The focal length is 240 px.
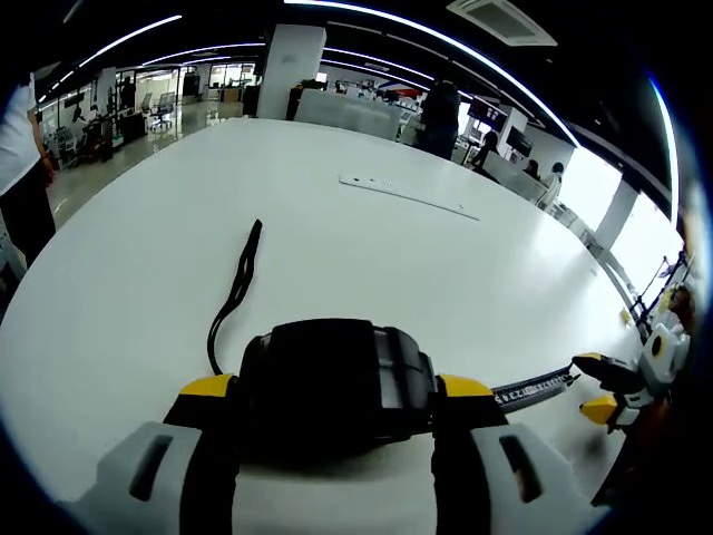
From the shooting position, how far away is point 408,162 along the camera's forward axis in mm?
627

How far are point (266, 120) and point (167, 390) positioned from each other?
3.019 feet

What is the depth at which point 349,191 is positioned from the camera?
355 mm

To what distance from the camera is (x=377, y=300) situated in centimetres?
20.2

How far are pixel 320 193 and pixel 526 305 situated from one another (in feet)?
1.109

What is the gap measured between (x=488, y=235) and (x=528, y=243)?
19.1cm

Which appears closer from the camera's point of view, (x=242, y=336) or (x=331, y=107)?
(x=242, y=336)

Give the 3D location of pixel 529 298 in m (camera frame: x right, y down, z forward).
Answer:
(0.272, 0.039, 0.271)

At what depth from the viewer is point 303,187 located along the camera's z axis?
329 millimetres

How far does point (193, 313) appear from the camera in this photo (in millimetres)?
146

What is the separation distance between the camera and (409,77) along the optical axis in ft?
14.151

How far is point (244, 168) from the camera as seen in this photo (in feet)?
1.127

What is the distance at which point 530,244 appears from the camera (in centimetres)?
45.3

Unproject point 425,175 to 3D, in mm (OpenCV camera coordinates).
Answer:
(206, -254, 562)

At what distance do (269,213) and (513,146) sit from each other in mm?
4453

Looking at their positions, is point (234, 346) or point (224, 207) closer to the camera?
point (234, 346)

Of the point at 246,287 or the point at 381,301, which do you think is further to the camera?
the point at 381,301

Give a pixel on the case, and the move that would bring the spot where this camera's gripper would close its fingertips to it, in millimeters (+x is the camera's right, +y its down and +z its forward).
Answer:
[334,361], offset (-7, -32, -48)
